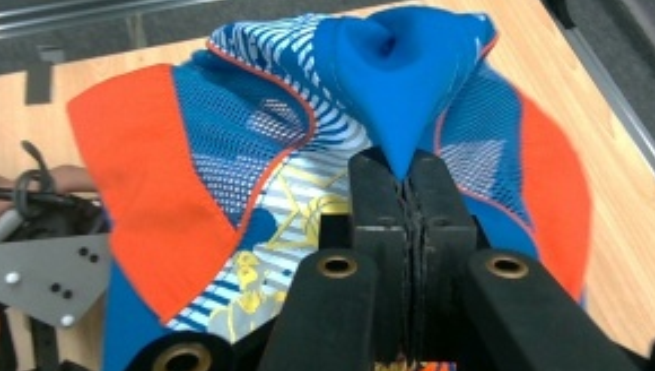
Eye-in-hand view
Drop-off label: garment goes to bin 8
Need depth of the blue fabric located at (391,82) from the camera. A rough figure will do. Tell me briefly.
11 centimetres.
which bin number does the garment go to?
The garment goes to bin 8.
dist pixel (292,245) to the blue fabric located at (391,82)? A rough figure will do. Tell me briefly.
Around 5 centimetres.
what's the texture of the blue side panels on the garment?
Open mesh with small holes
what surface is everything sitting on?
A light wood-look tabletop
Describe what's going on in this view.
A black gripper is pinching a blue piece of a colorful garment and bunching it up to a point. The garment has orange sections, mesh panels and a striped area with a yellow print, and it's lying on a light wooden table. Part of a grey metal plate with a black cable is visible at the left edge.
